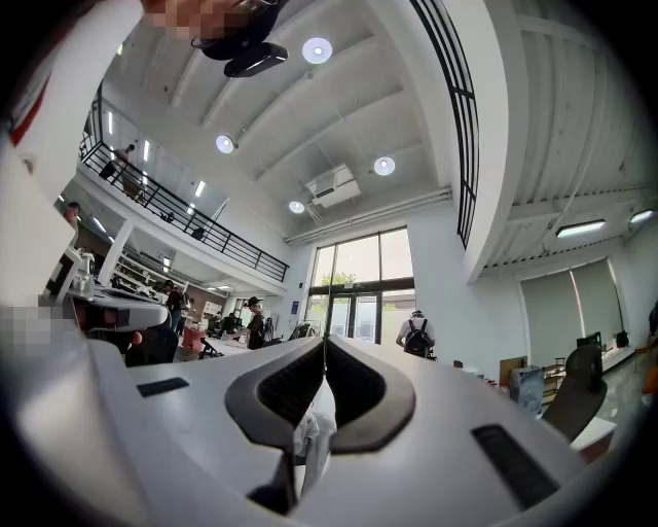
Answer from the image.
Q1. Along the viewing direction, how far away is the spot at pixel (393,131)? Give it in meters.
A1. Estimated at 3.37 m.

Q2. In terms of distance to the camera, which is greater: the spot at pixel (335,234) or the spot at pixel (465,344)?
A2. The spot at pixel (335,234) is the more distant one.

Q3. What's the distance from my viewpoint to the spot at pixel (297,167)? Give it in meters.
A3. Maybe 4.86 m.

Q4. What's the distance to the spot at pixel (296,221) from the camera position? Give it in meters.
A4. I'd estimate 7.10 m.

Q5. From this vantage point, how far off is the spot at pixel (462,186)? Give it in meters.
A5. Its depth is about 2.24 m.

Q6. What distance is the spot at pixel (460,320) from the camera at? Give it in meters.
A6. 2.71 m or so.

